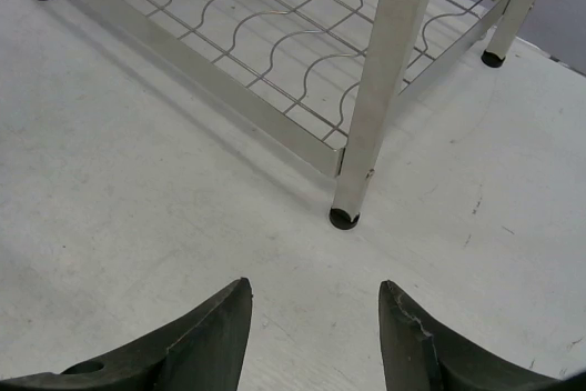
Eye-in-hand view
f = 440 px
**Question:** Does the rack at pixel x=315, y=53 lie closer than 30 inches to the tips of the claw?
**Answer:** yes

